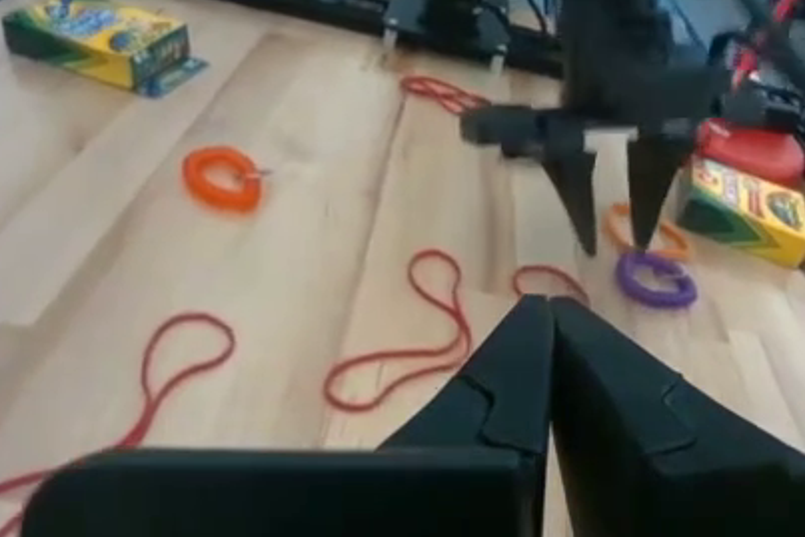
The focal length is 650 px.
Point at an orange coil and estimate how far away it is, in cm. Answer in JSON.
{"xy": [218, 156], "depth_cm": 41.8}
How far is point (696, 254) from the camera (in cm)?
47.4
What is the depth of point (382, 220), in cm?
41.6
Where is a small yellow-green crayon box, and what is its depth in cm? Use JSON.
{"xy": [104, 38], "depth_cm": 46.3}
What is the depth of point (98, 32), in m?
0.47
